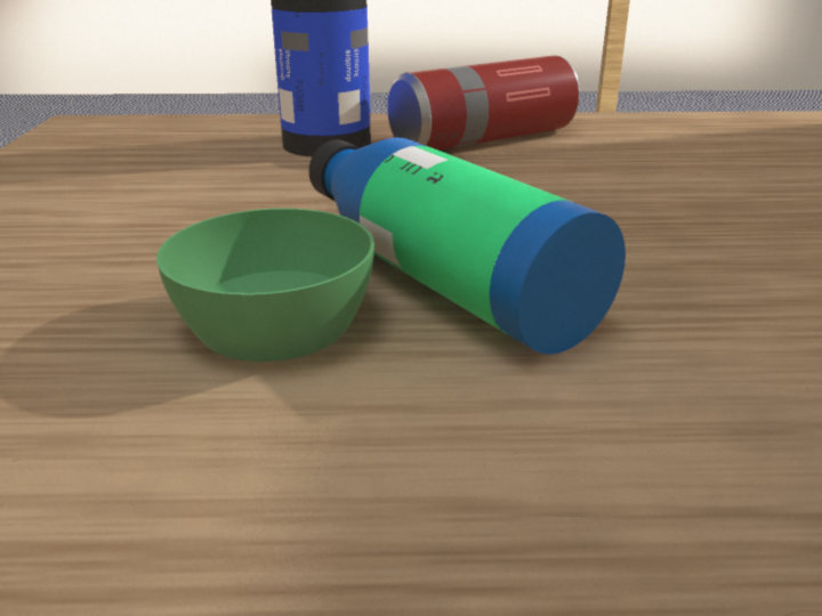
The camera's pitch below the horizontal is 28°.
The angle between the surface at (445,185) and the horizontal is 29°.
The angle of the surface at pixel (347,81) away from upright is 0°.
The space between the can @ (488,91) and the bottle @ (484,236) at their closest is 10cm.
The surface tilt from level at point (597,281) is 90°.
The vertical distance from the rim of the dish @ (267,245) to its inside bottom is 3cm.
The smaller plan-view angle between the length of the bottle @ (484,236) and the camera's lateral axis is 54°.
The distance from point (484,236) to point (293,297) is 7cm.
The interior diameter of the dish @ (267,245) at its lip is 8cm.
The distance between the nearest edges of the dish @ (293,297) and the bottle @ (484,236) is 1cm.
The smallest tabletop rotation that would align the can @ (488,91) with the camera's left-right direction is 31°.
